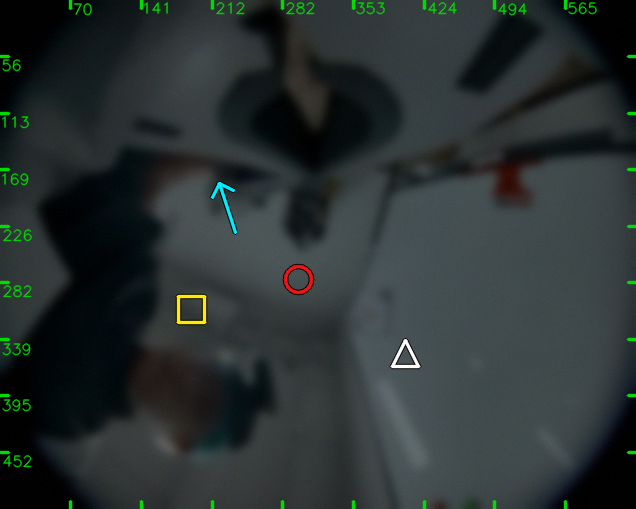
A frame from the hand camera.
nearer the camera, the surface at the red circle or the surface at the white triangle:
the surface at the white triangle
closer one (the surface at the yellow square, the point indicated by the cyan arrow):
the point indicated by the cyan arrow
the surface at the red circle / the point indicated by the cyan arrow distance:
2.29 m
